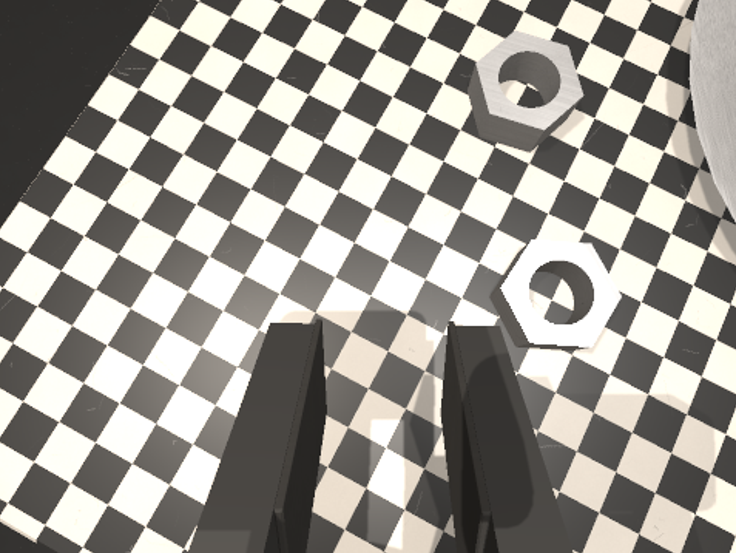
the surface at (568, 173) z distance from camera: 22.0 cm
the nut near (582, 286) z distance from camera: 19.8 cm
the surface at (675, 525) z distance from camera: 19.1 cm
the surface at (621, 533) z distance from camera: 19.1 cm
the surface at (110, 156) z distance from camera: 22.5 cm
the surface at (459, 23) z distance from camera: 23.5 cm
